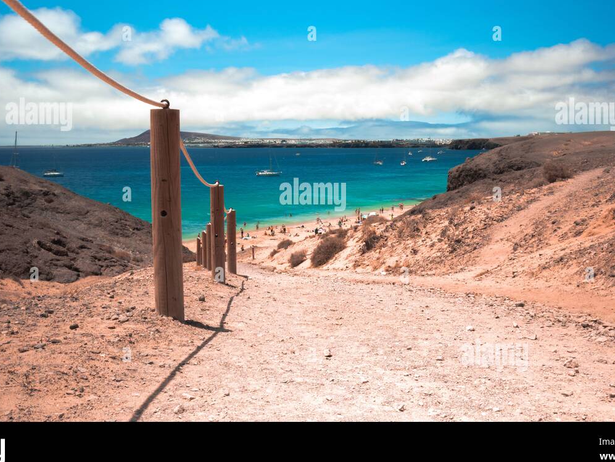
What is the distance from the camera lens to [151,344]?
5492 millimetres

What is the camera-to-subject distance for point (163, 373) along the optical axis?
475cm

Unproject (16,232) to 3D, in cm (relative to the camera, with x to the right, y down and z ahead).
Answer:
(-799, 4, 1408)

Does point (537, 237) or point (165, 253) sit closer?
point (165, 253)

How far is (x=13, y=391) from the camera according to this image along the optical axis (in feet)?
12.9

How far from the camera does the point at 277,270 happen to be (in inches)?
721

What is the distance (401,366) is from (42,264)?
36.0 ft

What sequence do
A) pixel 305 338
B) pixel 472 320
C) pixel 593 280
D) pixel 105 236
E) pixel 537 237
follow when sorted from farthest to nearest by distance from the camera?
pixel 105 236, pixel 537 237, pixel 593 280, pixel 472 320, pixel 305 338

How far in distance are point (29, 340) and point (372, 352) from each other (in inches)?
147

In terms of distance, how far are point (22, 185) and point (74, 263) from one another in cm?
826

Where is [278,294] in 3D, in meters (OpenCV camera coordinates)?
(-0.57, 1.24, 10.02)

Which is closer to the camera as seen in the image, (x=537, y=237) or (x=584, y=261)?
(x=584, y=261)

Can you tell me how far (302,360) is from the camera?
5682 mm

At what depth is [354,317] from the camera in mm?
8099

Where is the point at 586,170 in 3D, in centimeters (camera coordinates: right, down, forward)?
(1117, -241, 2021)

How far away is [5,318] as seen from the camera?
19.7ft

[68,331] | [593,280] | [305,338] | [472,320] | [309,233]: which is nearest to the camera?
[68,331]

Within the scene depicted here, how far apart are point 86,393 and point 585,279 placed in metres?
10.0

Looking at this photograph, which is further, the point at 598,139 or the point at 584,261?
the point at 598,139

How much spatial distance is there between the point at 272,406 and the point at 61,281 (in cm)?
1056

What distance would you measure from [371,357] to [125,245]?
1483 cm

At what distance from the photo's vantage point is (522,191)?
1974 cm

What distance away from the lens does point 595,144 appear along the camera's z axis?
2879cm
